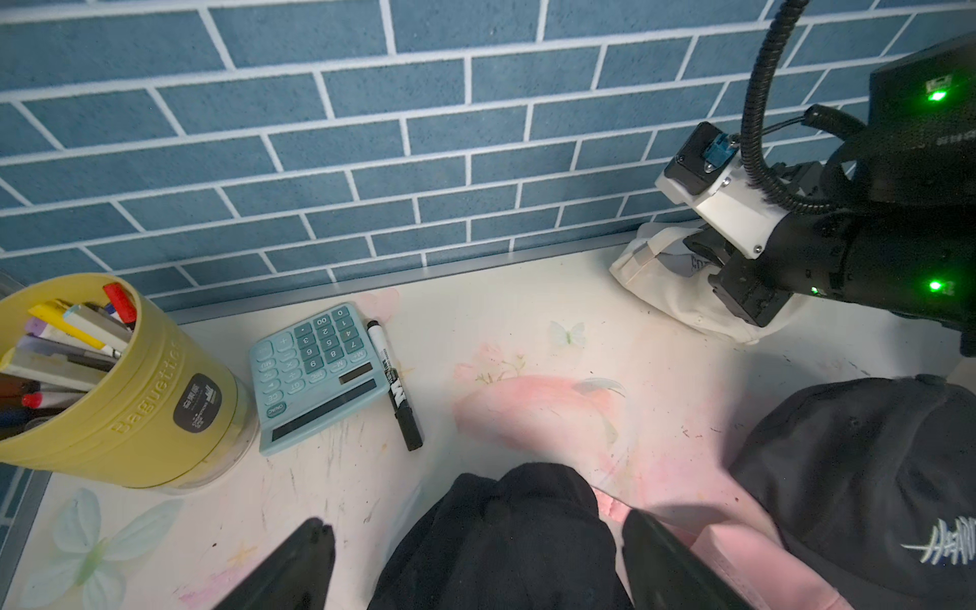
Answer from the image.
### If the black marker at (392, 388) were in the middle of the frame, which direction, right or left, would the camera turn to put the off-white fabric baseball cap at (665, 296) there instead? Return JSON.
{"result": "right"}

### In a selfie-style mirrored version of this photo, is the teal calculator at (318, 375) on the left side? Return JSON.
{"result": "no"}

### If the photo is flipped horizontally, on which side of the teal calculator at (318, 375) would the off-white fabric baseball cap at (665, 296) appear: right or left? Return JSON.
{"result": "left"}

